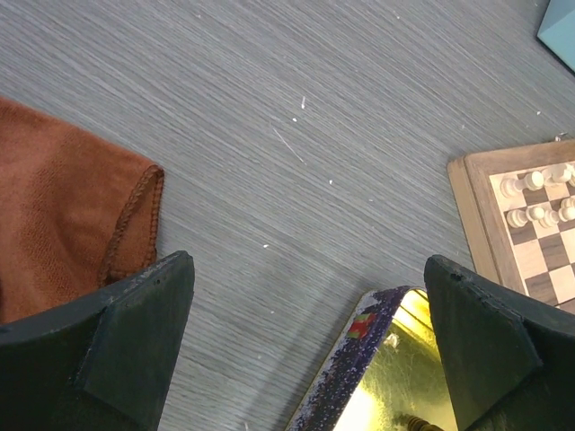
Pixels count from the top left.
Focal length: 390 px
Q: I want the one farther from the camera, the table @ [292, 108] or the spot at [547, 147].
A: spot at [547, 147]
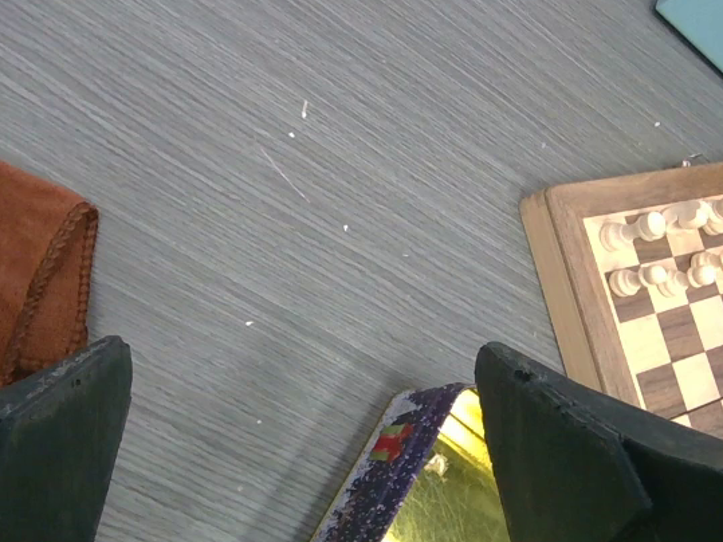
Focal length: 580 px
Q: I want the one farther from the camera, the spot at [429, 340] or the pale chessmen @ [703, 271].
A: pale chessmen @ [703, 271]
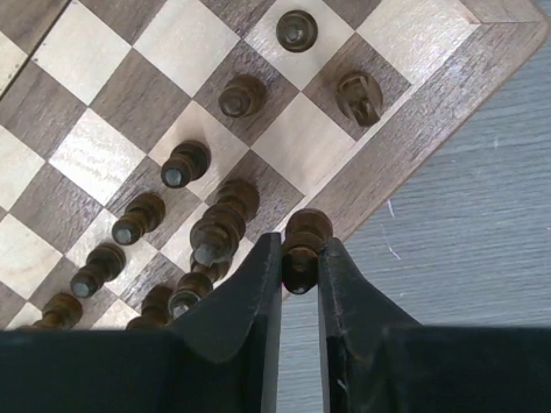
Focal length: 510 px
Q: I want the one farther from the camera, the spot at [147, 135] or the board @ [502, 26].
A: spot at [147, 135]
